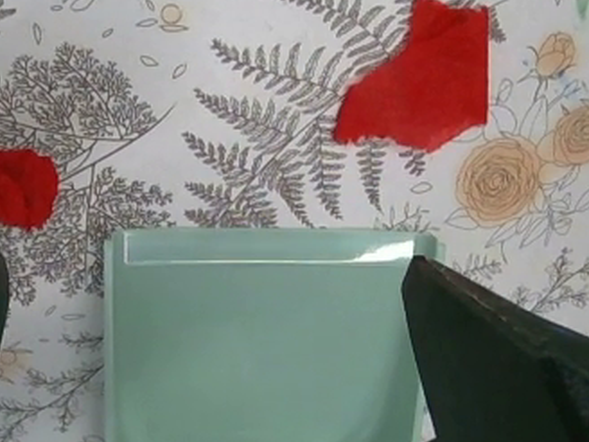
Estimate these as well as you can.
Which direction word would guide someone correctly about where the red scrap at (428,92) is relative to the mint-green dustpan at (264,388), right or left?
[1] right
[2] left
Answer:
[1] right
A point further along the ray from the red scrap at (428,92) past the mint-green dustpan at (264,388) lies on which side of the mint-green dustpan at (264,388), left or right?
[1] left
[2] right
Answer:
[1] left
